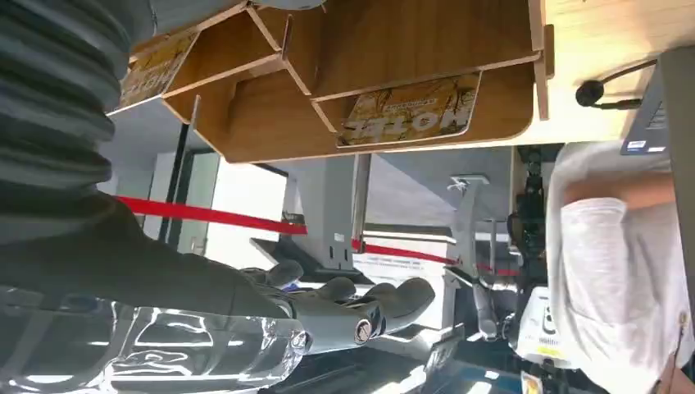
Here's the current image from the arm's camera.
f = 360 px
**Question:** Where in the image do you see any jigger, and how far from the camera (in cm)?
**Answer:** I'd need a view that shows the jigger, and this one doesn't.

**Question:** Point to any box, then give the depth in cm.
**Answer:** (392, 40), 15.6 centimetres

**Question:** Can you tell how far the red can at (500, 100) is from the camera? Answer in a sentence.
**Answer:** I can't tell, because I don't see any red can.

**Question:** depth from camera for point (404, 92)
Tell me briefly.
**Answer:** Approximately 14.9 centimetres.

